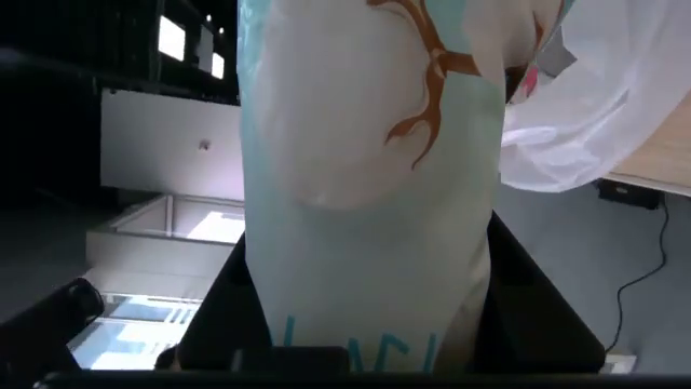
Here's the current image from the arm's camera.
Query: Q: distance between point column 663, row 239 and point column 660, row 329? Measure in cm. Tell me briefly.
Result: approx 27.5cm
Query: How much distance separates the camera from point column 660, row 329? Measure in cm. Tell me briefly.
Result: Maybe 106.2cm.
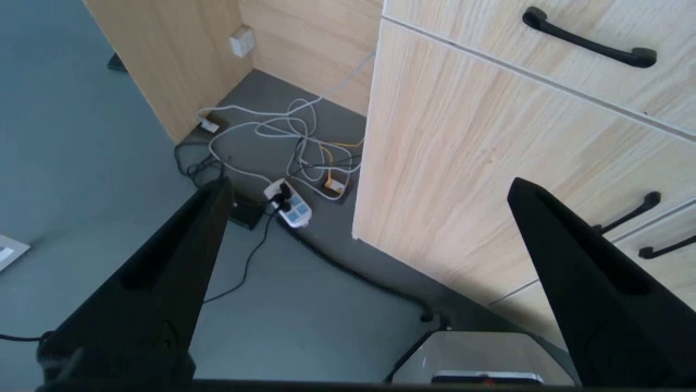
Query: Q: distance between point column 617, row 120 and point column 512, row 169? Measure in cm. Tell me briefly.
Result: approx 15.7cm
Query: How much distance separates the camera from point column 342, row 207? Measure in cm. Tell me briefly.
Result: Maybe 117.1cm.
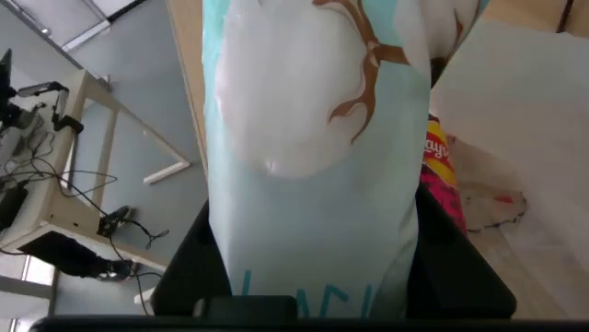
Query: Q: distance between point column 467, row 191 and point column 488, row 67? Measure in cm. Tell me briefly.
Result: approx 14.3cm
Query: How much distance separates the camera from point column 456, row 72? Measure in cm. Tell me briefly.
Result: Maybe 29.1cm.
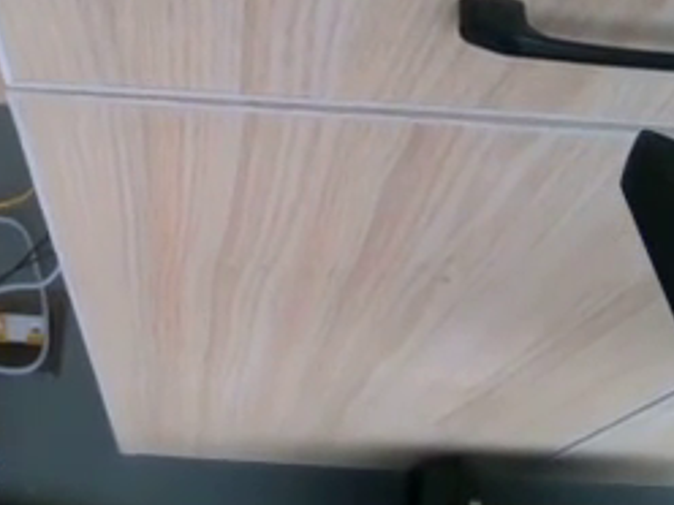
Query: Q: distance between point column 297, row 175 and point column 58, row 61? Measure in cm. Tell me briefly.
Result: approx 12.3cm
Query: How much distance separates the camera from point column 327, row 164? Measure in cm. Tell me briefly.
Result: Maybe 39.2cm.
